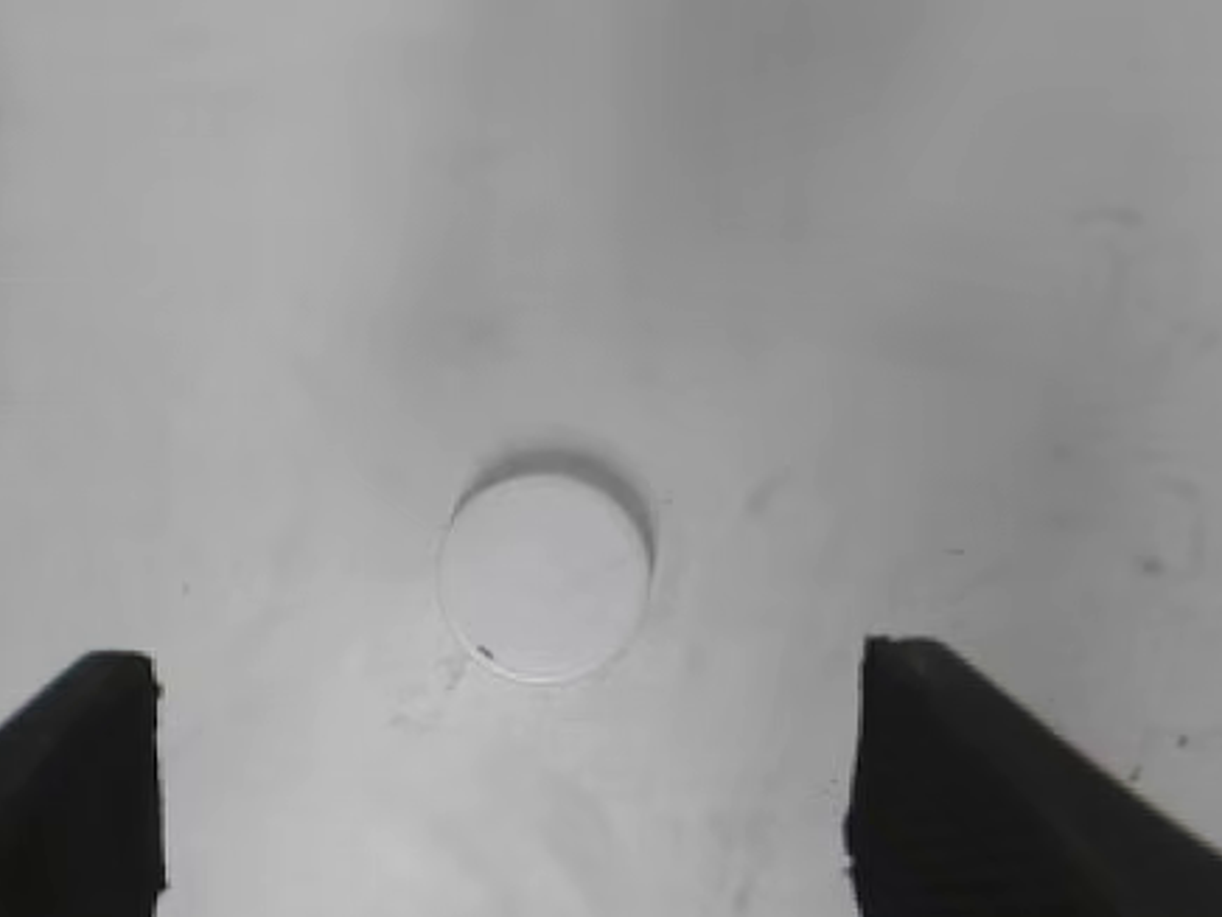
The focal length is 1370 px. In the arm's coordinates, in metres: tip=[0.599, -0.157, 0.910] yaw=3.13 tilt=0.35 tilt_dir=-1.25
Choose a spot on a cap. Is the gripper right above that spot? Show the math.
Cap: pixel (547, 579)
Spot straight below the gripper: (579, 528)
Offset right in the picture ≈ -0.006 m
Offset up in the picture ≈ -0.009 m
Picture right, in the arm's axes = (cos(yaw), sin(yaw)) = (cos(3.13), sin(3.13)) = (-1.000, 0.012)
Picture up, in the arm's axes = (-sin(yaw), cos(yaw)) = (-0.012, -1.000)
Move = offset right · picture right + offset up · picture up = -0.006 · (-1.000, 0.012) + (-0.009) · (-0.012, -1.000) = (0.006, 0.009) m
Goal = tip + move = (0.599, -0.157) + (0.006, 0.009) = (0.605, -0.148) m
Distance to move = √(0.006² + 0.009²) = 0.011 m
Lined up (within 0.02 m)? 0.011 < 0.02, so yes
